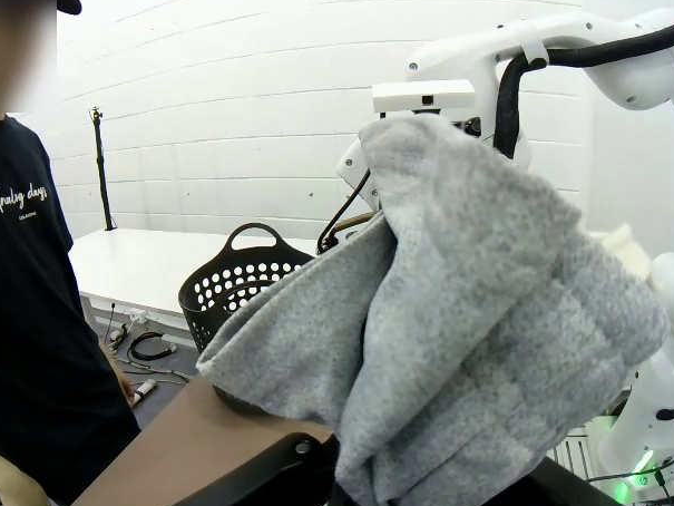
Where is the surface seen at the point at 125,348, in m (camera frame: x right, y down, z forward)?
(-1.311, 0.587, 2.205)

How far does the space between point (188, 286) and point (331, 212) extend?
1159 millimetres

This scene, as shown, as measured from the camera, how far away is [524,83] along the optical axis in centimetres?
136.1

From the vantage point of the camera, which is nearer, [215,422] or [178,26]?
[215,422]

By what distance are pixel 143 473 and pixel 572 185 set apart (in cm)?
166.5

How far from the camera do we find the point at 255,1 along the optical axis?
1509 millimetres

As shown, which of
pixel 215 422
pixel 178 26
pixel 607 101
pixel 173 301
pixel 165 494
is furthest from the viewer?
pixel 178 26

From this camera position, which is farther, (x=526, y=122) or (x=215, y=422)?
(x=526, y=122)

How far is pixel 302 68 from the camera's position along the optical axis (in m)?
1.570

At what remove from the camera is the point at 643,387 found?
0.496 m

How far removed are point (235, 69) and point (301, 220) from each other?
752mm

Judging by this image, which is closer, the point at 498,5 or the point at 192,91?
the point at 498,5

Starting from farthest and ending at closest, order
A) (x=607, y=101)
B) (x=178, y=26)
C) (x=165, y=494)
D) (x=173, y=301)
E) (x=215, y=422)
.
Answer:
(x=178, y=26) → (x=607, y=101) → (x=173, y=301) → (x=215, y=422) → (x=165, y=494)

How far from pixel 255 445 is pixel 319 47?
151.1 centimetres

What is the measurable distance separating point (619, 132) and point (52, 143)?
311.6 centimetres

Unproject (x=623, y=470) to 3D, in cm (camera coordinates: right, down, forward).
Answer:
(50.7, 38.0, 50.0)

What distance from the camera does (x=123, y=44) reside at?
1.746 metres

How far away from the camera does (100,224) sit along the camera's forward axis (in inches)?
86.34

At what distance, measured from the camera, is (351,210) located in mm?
1704

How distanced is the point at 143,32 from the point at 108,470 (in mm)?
2029

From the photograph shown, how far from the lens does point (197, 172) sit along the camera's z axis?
6.120 feet

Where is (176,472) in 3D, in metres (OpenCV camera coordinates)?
(-0.222, 0.303, 0.468)

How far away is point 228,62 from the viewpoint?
1641 mm
